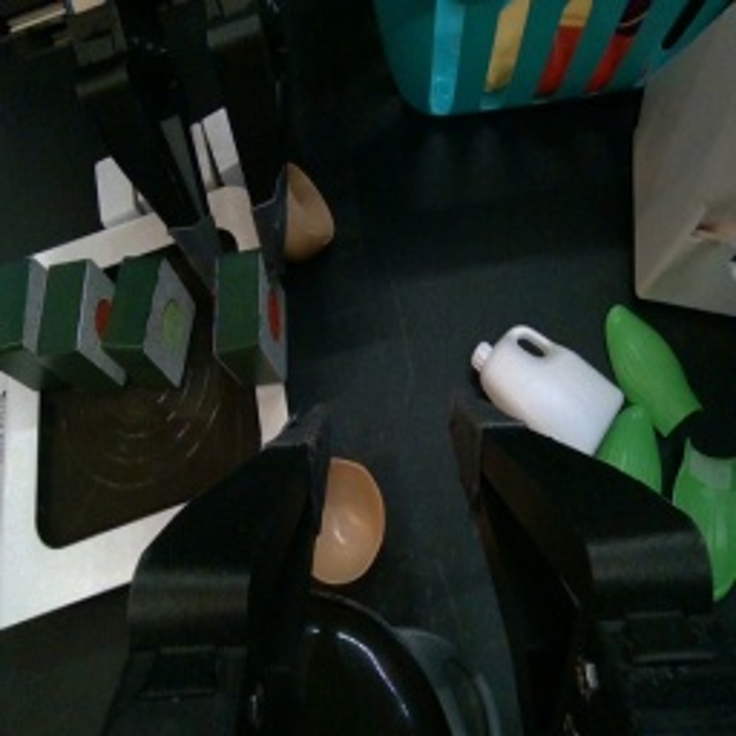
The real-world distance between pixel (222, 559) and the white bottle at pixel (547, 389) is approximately 188mm.
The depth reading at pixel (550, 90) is 270mm.
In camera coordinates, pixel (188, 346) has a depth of 240mm.
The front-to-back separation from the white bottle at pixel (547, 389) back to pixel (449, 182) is 74mm.
